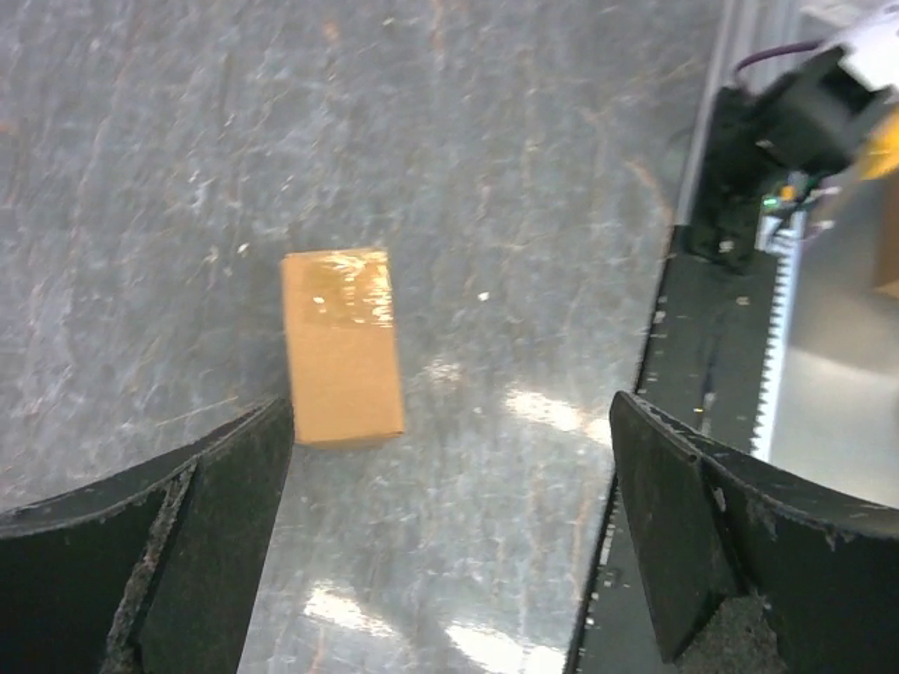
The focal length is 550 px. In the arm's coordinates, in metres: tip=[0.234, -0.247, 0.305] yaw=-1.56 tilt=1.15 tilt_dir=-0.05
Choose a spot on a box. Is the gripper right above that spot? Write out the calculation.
Box: pixel (339, 298)
Spot straight below the gripper: (404, 463)
Gap right in the picture ~ -0.040 m
Gap up in the picture ~ 0.068 m
Picture right, in the arm's axes = (cos(yaw), sin(yaw)) = (cos(-1.56), sin(-1.56)) = (0.011, -1.000)
Picture up, in the arm's axes = (-sin(yaw), cos(yaw)) = (1.000, 0.011)
Move = gap right * picture right + gap up * picture up = -0.040 * (0.011, -1.000) + 0.068 * (1.000, 0.011) = (0.068, 0.041) m
Goal = tip + move = (0.234, -0.247) + (0.068, 0.041) = (0.302, -0.206) m
Length of the move = sqrt(0.068**2 + 0.041**2) = 0.079 m
Lined up (within 0.02 m)? 0.079 >= 0.02, so no
